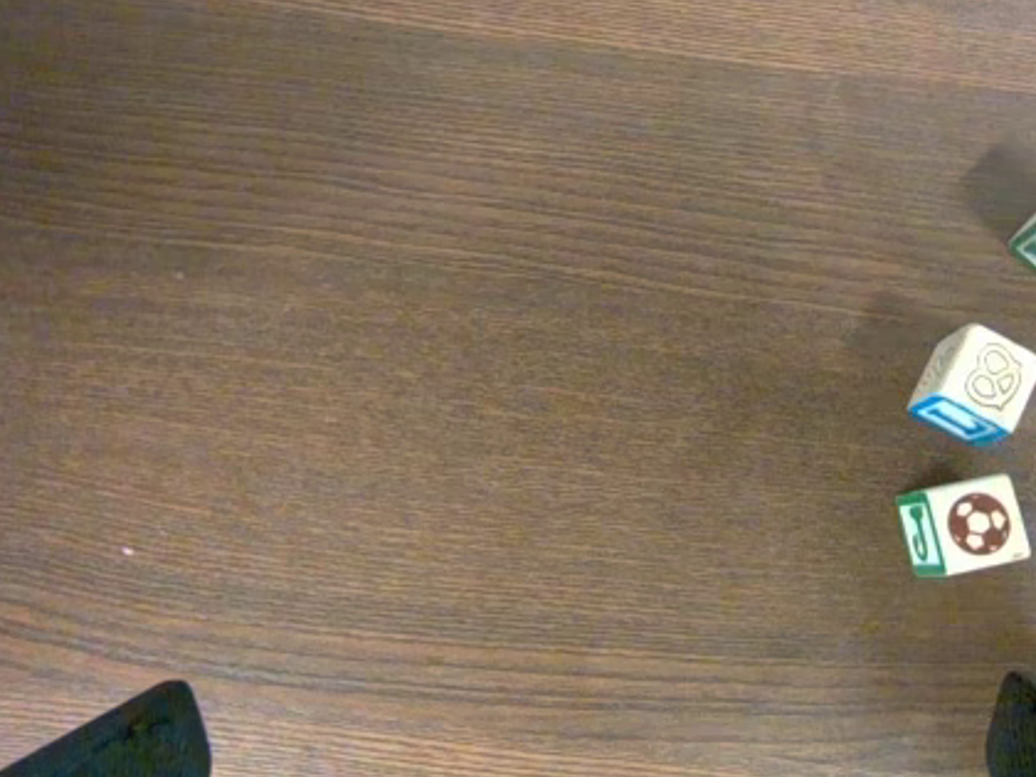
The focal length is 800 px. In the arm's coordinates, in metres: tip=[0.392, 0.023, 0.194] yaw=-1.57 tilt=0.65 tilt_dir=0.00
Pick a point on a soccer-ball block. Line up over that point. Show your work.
Soccer-ball block: pixel (960, 521)
Spot straight below the gripper: (594, 638)
Gap right in the image ≈ 0.124 m
Gap up in the image ≈ 0.042 m
Image right, in the arm's axes = (cos(yaw), sin(yaw)) = (cos(-1.57), sin(-1.57)) = (0.001, -1.000)
Image up, in the arm's axes = (-sin(yaw), cos(yaw)) = (1.000, 0.001)
Move = gap right × image right + gap up × image up = 0.124 × (0.001, -1.000) + 0.042 × (1.000, 0.001) = (0.042, -0.124) m
Target = tip + move = (0.392, 0.023) + (0.042, -0.124) = (0.434, -0.101) m
Length of the move = √(0.042² + (-0.124)²) = 0.131 m
Lined up to begin with (within 0.02 m)? 0.131 ≥ 0.02, so no
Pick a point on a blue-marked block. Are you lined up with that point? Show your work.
Blue-marked block: pixel (933, 410)
Spot straight below the gripper: (594, 638)
Gap right in the image ≈ 0.124 m
Gap up in the image ≈ 0.085 m
Image right, in the arm's axes = (cos(yaw), sin(yaw)) = (cos(-1.57), sin(-1.57)) = (0.001, -1.000)
Image up, in the arm's axes = (-sin(yaw), cos(yaw)) = (1.000, 0.001)
Move = gap right × image right + gap up × image up = 0.124 × (0.001, -1.000) + 0.085 × (1.000, 0.001) = (0.085, -0.124) m
Target = tip + move = (0.392, 0.023) + (0.085, -0.124) = (0.477, -0.101) m
Length of the move = √(0.085² + (-0.124)²) = 0.150 m
Lined up (within 0.02 m)? 0.150 ≥ 0.02, so no
